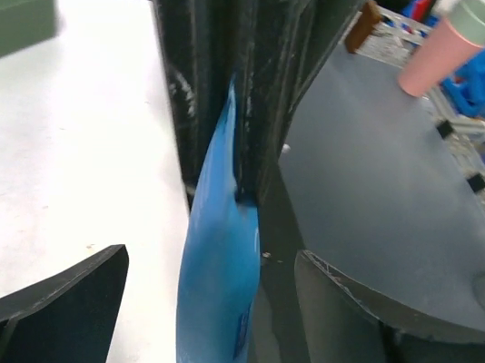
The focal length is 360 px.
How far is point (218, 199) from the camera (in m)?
0.075
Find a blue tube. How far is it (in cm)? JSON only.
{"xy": [220, 263], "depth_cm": 8.4}
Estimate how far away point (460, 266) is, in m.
0.511
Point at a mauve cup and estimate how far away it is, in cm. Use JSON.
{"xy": [462, 34], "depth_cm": 58.2}
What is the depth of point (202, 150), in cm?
7.4
